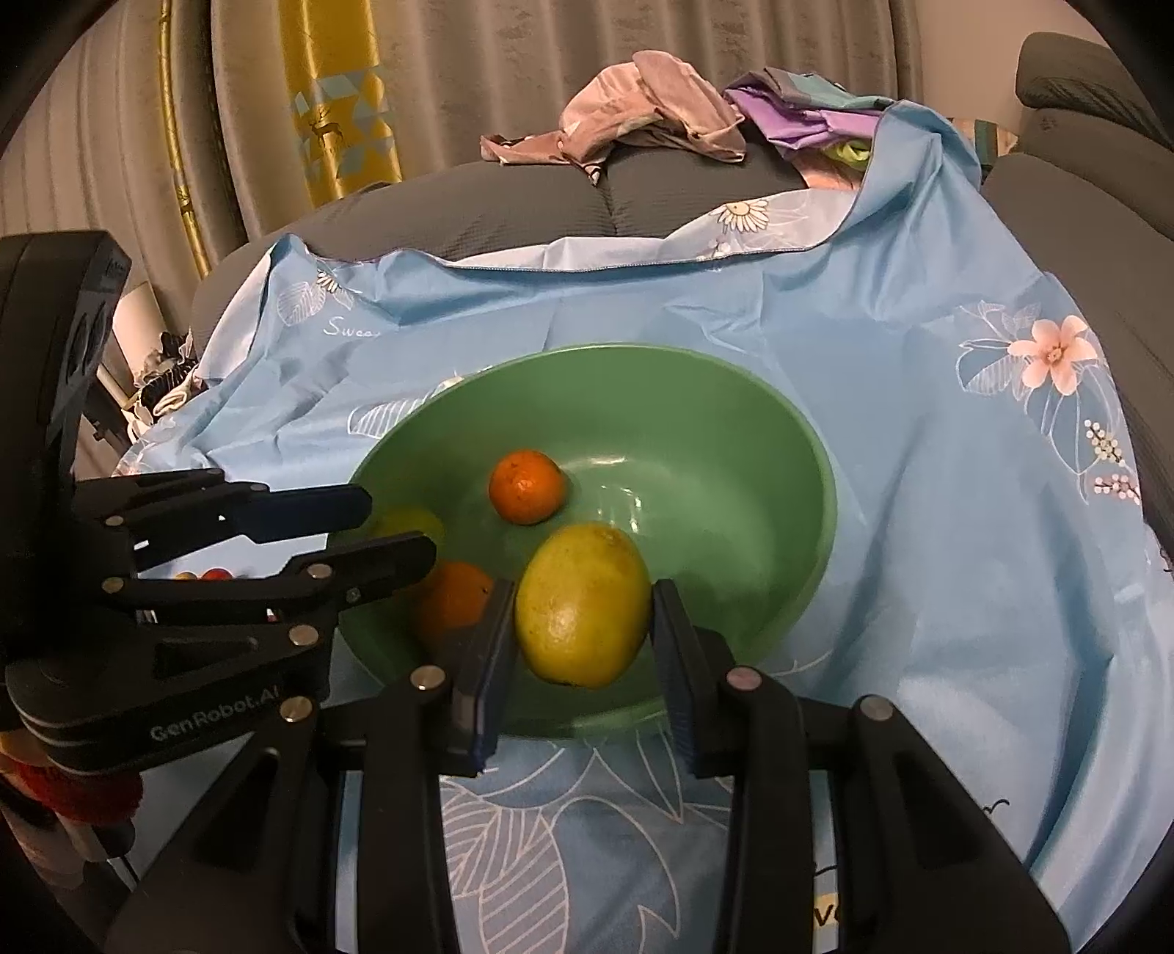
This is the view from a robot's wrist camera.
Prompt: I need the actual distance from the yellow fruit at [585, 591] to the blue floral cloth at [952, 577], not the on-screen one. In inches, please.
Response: 8.9 inches.

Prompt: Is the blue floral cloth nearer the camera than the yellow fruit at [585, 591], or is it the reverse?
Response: The yellow fruit.

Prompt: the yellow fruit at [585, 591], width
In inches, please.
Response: 1.2 inches.

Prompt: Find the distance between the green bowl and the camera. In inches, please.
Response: 9.8 inches.

